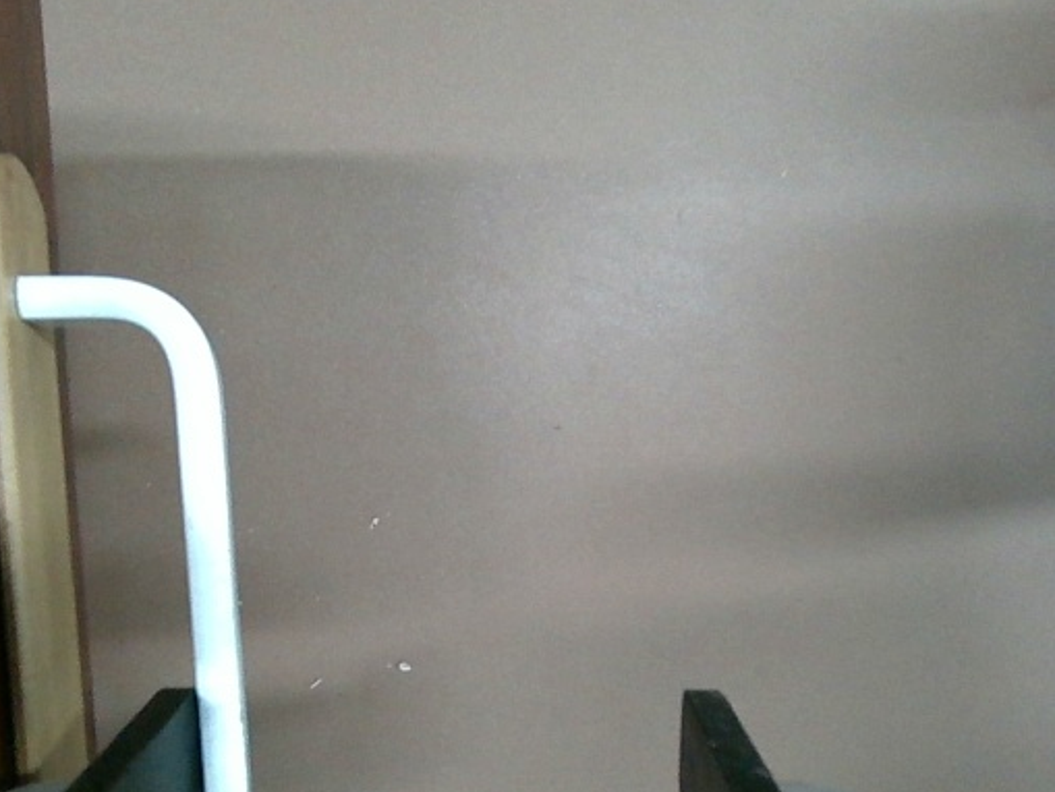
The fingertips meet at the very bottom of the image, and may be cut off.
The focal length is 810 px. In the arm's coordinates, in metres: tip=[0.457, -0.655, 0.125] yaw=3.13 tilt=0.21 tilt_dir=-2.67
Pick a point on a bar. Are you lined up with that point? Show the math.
Bar: pixel (212, 567)
Where the gripper would land: (402, 625)
Offset right in the picture ≈ -0.041 m
Offset up in the picture ≈ 0.045 m
Picture right, in the arm's axes = (cos(yaw), sin(yaw)) = (cos(3.13), sin(3.13)) = (-1.000, 0.012)
Picture up, in the arm's axes = (-sin(yaw), cos(yaw)) = (-0.012, -1.000)
Move = offset right · picture right + offset up · picture up = -0.041 · (-1.000, 0.012) + 0.045 · (-0.012, -1.000) = (0.040, -0.045) m
Goal = tip + move = (0.457, -0.655) + (0.040, -0.045) = (0.497, -0.700) m
Distance to move = √(0.040² + (-0.045)²) = 0.060 m
Lined up (within 0.02 m)? 0.060 ≥ 0.02, so no
